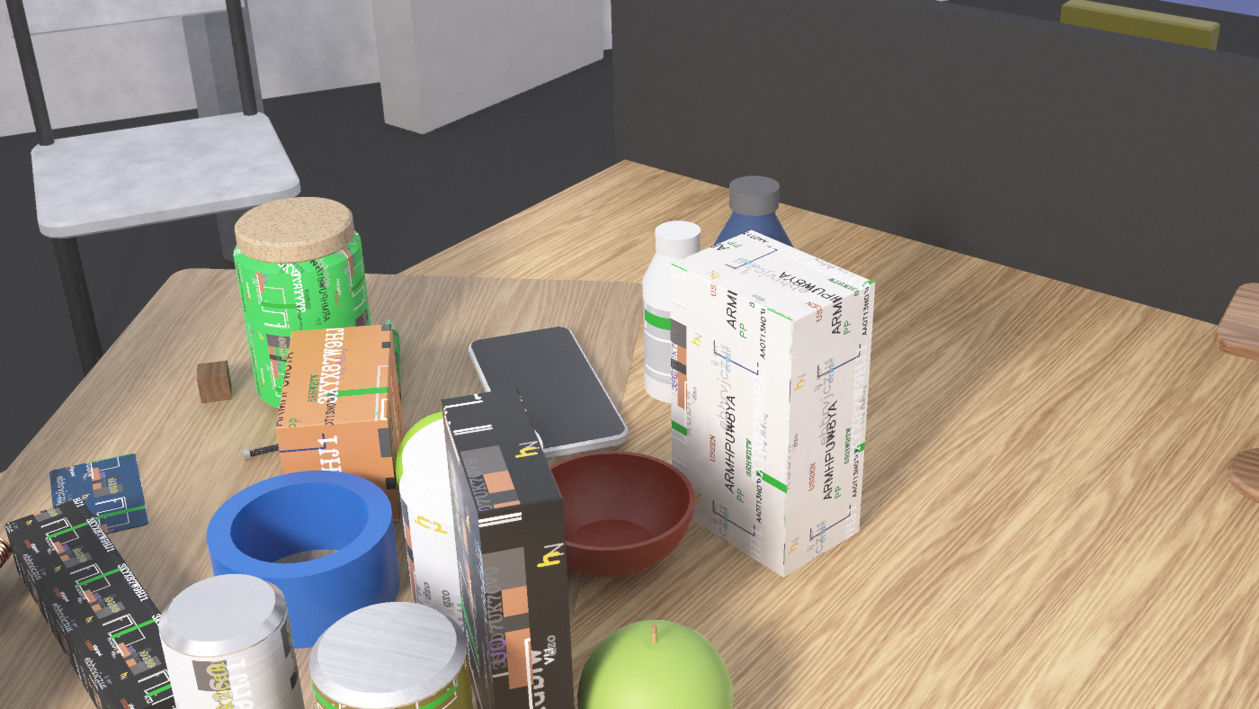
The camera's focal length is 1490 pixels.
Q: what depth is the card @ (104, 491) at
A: Looks like 94.4 centimeters.
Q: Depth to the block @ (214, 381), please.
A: Roughly 103.1 centimeters from the viewpoint.
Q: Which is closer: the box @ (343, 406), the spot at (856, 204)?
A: Pretty sure it's the box @ (343, 406).
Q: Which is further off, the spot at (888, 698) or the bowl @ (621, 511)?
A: It's the bowl @ (621, 511).
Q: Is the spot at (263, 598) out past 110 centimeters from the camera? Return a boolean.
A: false
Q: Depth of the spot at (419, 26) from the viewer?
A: I'd estimate 393.5 centimeters.
